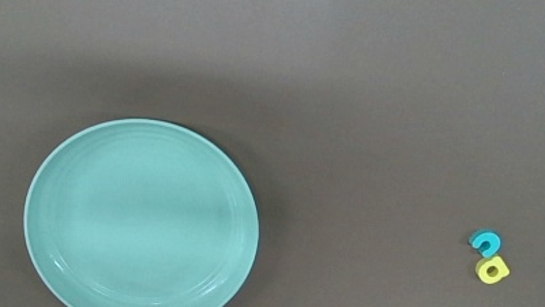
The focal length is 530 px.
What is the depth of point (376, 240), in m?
0.47
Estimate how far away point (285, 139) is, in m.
0.44
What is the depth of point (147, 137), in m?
0.43
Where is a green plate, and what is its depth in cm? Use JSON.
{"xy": [142, 217], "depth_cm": 46.2}
